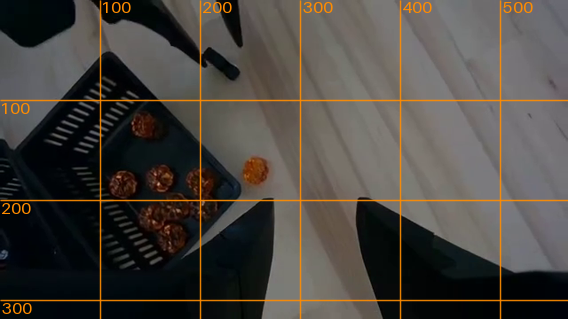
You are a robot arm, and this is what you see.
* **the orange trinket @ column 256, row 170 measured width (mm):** 21
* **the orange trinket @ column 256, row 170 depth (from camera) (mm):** 236
